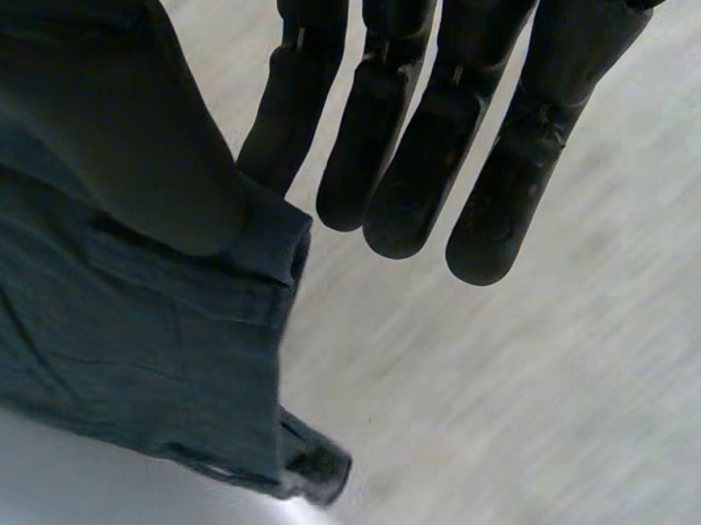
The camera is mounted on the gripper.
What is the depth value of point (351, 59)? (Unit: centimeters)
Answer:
I'd estimate 64.2 centimeters.
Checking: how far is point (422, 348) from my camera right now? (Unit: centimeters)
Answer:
The camera is 53.9 centimeters from point (422, 348).
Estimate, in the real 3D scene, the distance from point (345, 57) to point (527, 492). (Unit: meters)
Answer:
I'd say 0.523 meters.
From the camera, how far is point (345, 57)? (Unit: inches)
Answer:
Estimated at 25.4 inches.
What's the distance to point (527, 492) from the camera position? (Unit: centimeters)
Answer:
Point (527, 492) sits about 48.0 centimeters away.
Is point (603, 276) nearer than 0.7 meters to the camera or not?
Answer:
Yes.
